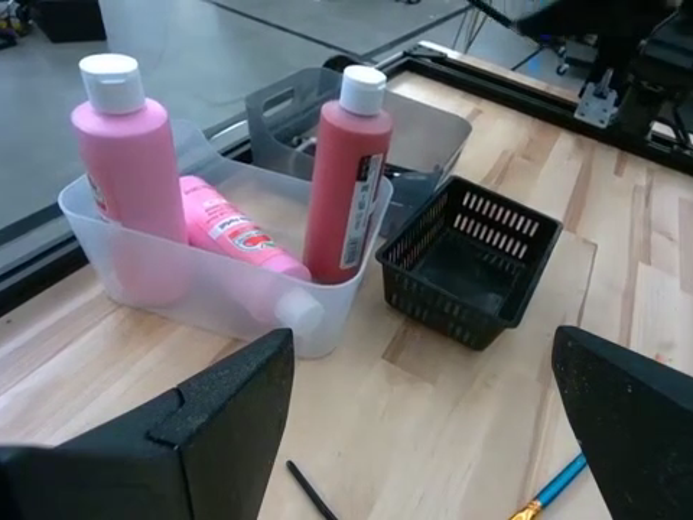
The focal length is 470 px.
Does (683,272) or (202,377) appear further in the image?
(683,272)

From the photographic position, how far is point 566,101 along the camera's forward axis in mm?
720

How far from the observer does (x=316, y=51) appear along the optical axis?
119.88 inches

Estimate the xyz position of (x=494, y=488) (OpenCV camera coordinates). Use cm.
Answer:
(8.8, 13.6, 26.9)

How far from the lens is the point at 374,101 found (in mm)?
290

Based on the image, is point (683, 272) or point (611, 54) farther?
point (611, 54)

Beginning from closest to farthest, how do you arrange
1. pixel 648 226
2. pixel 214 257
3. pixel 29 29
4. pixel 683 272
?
pixel 214 257, pixel 683 272, pixel 648 226, pixel 29 29

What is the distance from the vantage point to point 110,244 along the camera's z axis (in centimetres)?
29.5

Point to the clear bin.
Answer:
(191, 275)

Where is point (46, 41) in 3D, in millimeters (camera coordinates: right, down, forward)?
(-1601, -1174, 2626)

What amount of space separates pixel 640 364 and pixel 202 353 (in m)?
0.285

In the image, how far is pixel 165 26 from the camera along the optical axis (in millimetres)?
3007

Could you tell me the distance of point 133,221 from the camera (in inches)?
11.42

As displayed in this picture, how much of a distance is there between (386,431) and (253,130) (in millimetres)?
311

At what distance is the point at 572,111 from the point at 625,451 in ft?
2.449

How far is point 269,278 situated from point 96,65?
0.462 ft

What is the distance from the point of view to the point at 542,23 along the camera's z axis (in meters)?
0.337

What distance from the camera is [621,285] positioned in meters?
0.427
